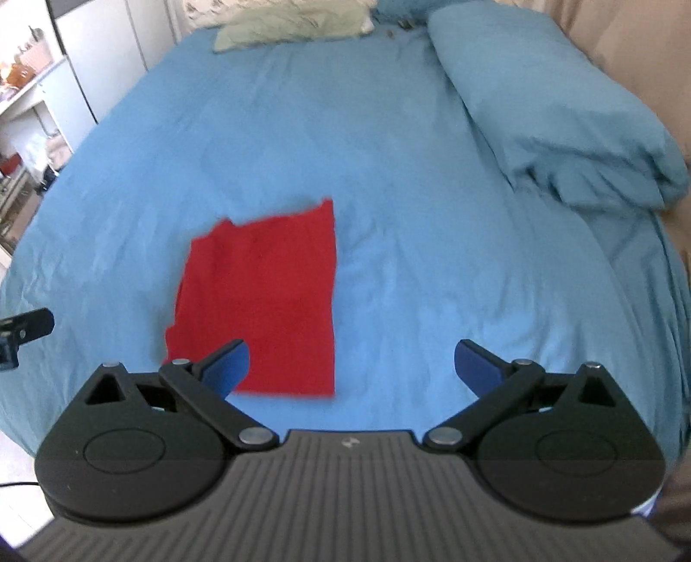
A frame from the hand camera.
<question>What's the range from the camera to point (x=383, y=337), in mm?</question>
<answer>416</answer>
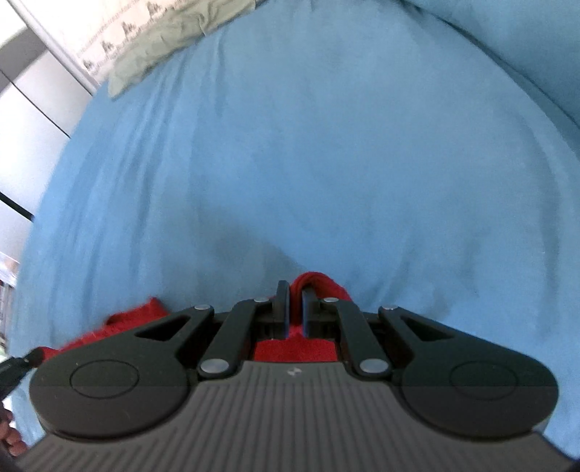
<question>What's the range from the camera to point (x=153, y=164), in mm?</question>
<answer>343</answer>
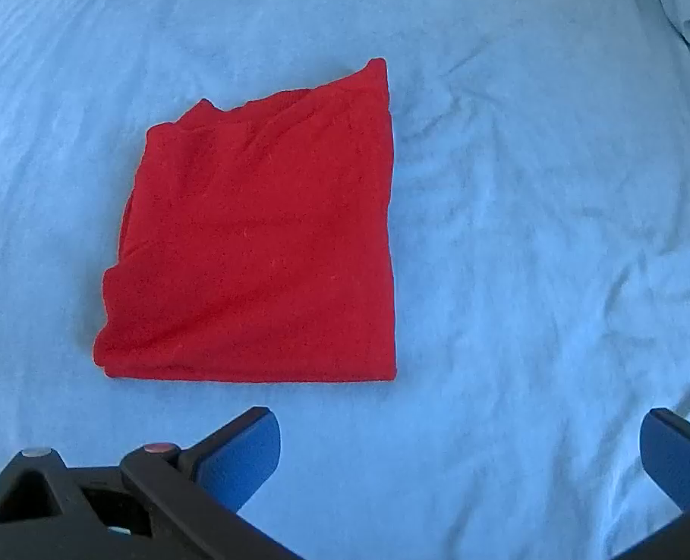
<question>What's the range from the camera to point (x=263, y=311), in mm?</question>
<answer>406</answer>
